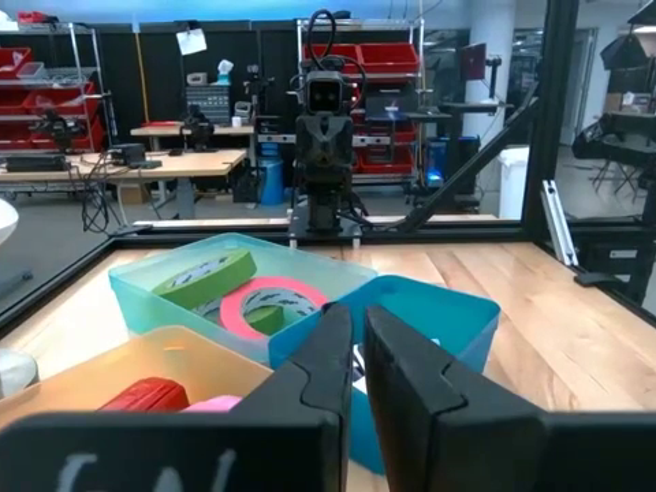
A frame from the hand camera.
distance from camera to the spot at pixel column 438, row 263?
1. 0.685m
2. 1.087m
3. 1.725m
1. 0.685m

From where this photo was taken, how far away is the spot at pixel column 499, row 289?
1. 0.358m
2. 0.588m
2. 0.588m

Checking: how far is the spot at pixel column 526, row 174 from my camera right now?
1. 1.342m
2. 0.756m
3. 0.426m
2. 0.756m

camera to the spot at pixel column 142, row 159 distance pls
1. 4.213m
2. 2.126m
2. 2.126m

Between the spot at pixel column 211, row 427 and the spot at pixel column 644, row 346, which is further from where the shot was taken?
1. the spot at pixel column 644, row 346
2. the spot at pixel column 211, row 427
1. the spot at pixel column 644, row 346

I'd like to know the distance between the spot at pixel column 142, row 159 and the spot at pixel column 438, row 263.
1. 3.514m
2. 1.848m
2. 1.848m

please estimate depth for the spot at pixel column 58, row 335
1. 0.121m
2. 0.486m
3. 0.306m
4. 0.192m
2. 0.486m

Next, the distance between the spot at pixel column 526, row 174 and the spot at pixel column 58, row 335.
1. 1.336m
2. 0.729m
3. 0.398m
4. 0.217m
2. 0.729m

